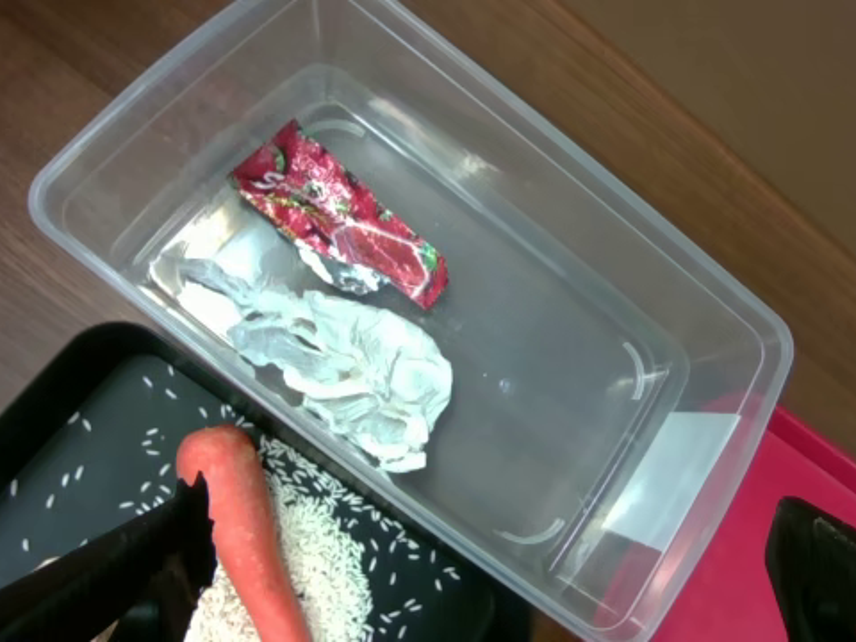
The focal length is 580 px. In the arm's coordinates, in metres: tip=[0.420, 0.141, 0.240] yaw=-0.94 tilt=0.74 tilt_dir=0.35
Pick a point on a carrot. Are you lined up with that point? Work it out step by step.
Carrot: pixel (214, 452)
Where the gripper would land if it went straight down: (396, 489)
Error right in the image ≈ -0.085 m
Error up in the image ≈ 0.016 m
Image right, in the arm's axes = (cos(yaw), sin(yaw)) = (cos(-0.94), sin(-0.94)) = (0.590, -0.808)
Image up, in the arm's axes = (-sin(yaw), cos(yaw)) = (0.808, 0.590)
Move = error right × image right + error up × image up = -0.085 × (0.590, -0.808) + 0.016 × (0.808, 0.590) = (-0.037, 0.078) m
Target = tip + move = (0.420, 0.141) + (-0.037, 0.078) = (0.383, 0.219) m
Distance to move = √((-0.037)² + 0.078²) = 0.086 m
Lined up (within 0.02 m)? 0.086 ≥ 0.02, so no
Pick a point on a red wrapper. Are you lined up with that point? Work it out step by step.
Red wrapper: pixel (295, 181)
Where the gripper would land if it went straight down: (396, 489)
Error right in the image ≈ -0.062 m
Error up in the image ≈ 0.174 m
Image right, in the arm's axes = (cos(yaw), sin(yaw)) = (cos(-0.94), sin(-0.94)) = (0.590, -0.808)
Image up, in the arm's axes = (-sin(yaw), cos(yaw)) = (0.808, 0.590)
Move = error right × image right + error up × image up = -0.062 × (0.590, -0.808) + 0.174 × (0.808, 0.590) = (0.104, 0.153) m
Target = tip + move = (0.420, 0.141) + (0.104, 0.153) = (0.524, 0.294) m
Distance to move = √(0.104² + 0.153²) = 0.185 m
Lined up (within 0.02 m)? 0.185 ≥ 0.02, so no
